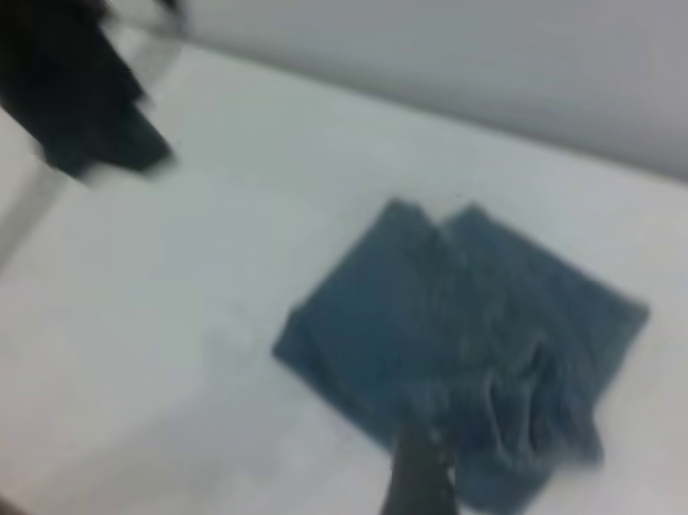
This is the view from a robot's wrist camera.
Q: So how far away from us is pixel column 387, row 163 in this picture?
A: The depth is 34.0 in.
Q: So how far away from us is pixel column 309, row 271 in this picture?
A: The depth is 31.3 in.
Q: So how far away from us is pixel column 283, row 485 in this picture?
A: The depth is 26.3 in.
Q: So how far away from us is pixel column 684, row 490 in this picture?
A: The depth is 24.3 in.
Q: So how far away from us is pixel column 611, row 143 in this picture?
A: The depth is 34.1 in.
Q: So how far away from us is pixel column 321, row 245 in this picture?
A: The depth is 32.0 in.
